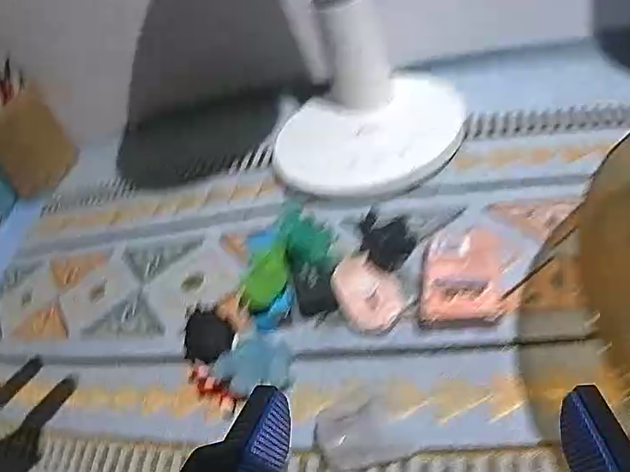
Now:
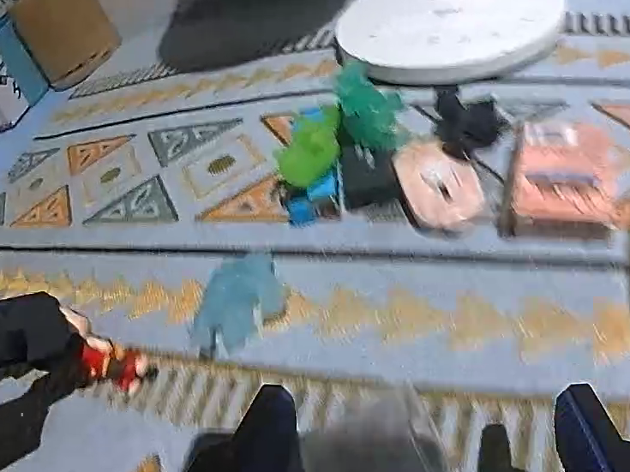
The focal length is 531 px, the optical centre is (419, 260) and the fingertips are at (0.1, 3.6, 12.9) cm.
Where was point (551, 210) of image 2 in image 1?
[451, 310]
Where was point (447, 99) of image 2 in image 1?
[368, 223]
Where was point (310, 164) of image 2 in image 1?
[268, 286]
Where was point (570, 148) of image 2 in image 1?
[464, 256]
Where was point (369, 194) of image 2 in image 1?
[315, 304]
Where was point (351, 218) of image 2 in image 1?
[303, 325]
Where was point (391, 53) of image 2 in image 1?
[320, 175]
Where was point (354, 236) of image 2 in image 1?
[306, 339]
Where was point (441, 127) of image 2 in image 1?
[365, 246]
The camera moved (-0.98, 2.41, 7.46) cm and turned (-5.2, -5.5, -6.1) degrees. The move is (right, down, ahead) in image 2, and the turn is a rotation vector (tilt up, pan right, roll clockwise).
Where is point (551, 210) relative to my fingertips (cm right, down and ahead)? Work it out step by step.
Match in image 1: (451, 310)
Lens distortion: small
Without the rotation = (451, 310) rotated by (5.2, 5.5, 6.1) degrees = (499, 268)
Disparity in y = 268 - 210 = 58 px
Pixels from centre = 268 - 260 = 8 px
Depth = (focal length * move down - pixels from centre * move ahead) / disparity = (531 * 2.41 - 8 * 7.46) / 58 = (1279.71 - 59.68) / 58 = 1220.03 / 58 = 21.0 cm
Right of the camera ≈ 5.4 cm
Down from the camera ≈ -2.0 cm
From the fingertips = (right, down, depth) - fingertips = (5.4, -2.0, 21.0) - (0.1, 3.6, 12.9) = (5.3, -5.6, 8.1) cm
Would the fingertips close on that exact spot? no
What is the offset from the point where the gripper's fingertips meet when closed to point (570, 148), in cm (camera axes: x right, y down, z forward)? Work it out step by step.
Match in image 1: (464, 256)
Lens distortion: too large to triangulate
Estimated depth ≈ 21.9 cm
Right of the camera ≈ 6.5 cm
Down from the camera ≈ -4.8 cm
From the fingertips = (right, down, depth) - fingertips = (6.5, -4.8, 21.9) - (0.1, 3.6, 12.9) = (6.4, -8.4, 9.0) cm
Would the fingertips close on that exact spot? no
